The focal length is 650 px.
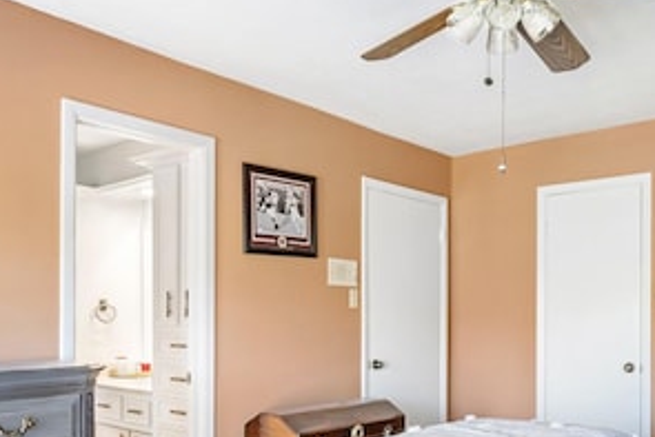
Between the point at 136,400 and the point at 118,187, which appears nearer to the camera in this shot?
the point at 136,400

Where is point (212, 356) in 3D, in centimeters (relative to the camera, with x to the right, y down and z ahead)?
(-57, 69, 320)

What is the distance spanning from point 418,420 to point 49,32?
3188 millimetres

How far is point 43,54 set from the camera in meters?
2.80

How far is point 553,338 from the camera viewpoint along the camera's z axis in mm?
4219

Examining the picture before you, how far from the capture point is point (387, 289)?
4.27 metres

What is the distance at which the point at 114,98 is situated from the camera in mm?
2997

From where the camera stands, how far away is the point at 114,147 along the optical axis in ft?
15.9

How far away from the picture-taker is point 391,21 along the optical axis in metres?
2.78

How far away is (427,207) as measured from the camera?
4688 millimetres

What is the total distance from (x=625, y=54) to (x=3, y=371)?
113 inches

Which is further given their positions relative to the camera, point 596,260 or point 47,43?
point 596,260

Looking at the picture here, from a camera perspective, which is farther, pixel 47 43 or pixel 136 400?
pixel 136 400

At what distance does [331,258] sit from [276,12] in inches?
62.8

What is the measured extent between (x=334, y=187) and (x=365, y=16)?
1.40 metres

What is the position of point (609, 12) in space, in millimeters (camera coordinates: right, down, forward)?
(1130, -807, 2679)

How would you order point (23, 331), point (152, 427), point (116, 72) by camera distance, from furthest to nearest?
point (152, 427) > point (116, 72) > point (23, 331)

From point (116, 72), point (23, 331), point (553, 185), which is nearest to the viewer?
point (23, 331)

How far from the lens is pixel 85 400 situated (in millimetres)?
2221

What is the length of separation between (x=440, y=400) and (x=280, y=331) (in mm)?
1651

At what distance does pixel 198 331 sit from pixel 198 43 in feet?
4.37

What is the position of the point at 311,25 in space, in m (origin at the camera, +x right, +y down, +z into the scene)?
(-0.06, -0.78, 2.85)

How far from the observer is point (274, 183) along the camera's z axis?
363cm
